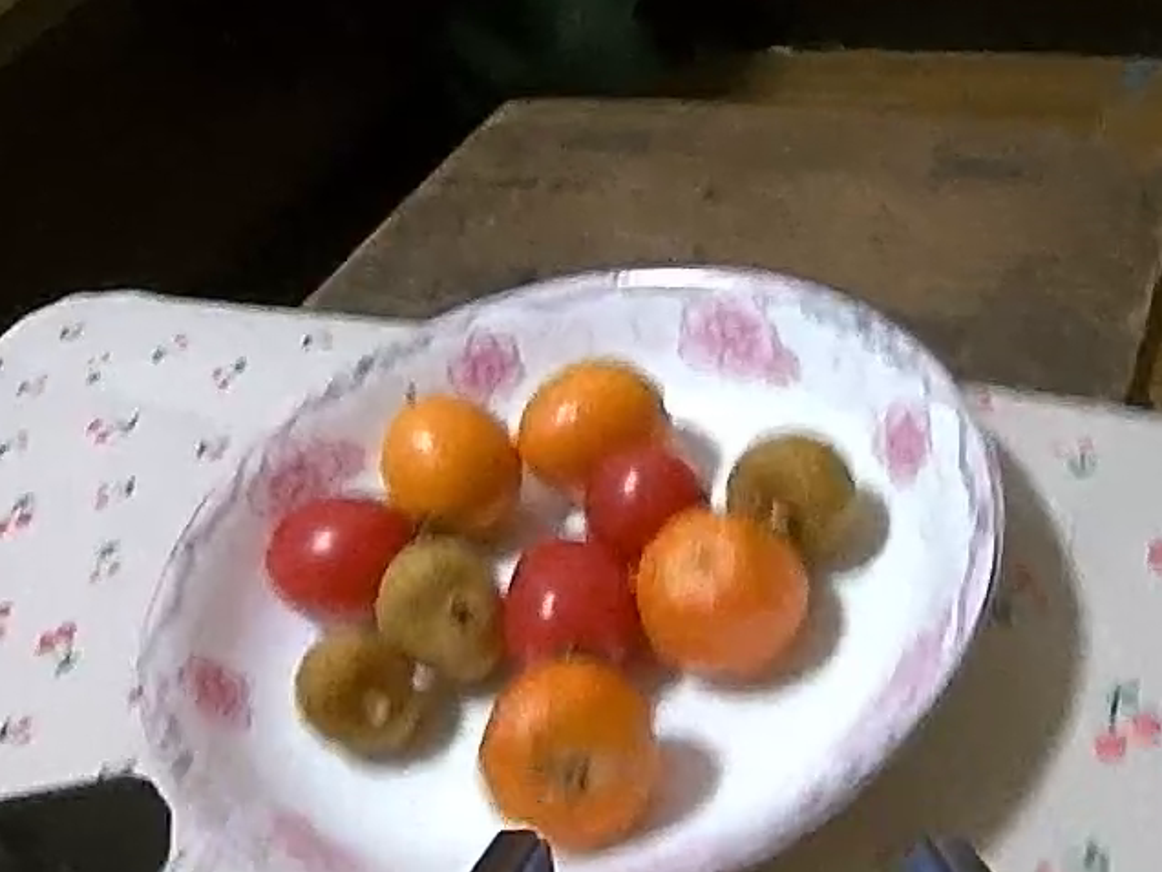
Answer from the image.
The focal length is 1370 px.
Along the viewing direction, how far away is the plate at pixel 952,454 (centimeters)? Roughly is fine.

The plate at pixel 952,454 sits about 28cm away.

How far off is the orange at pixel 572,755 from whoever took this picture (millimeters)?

It's 242mm away.

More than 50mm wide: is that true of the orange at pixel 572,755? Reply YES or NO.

NO

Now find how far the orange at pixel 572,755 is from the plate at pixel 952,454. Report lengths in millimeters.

About 100mm.

